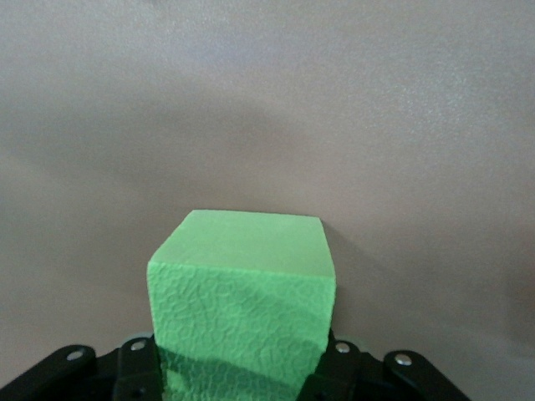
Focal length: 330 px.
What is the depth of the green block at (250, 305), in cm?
10.7
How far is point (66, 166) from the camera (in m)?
0.158
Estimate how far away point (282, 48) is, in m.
0.134
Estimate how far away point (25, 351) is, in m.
0.189
